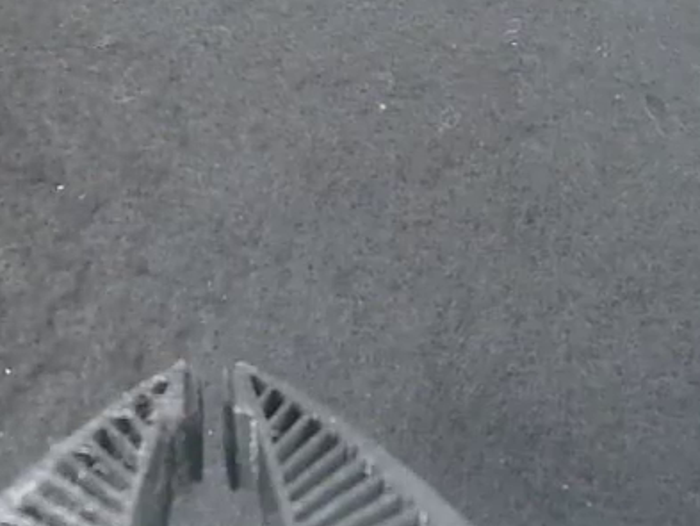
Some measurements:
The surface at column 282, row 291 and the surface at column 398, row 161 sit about 49 millimetres from each other.
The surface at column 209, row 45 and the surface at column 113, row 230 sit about 67 millimetres from each other.
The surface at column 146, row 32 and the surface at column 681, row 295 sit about 163 millimetres from each other.
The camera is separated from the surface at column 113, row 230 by 207 millimetres.
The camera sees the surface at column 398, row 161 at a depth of 221 millimetres.
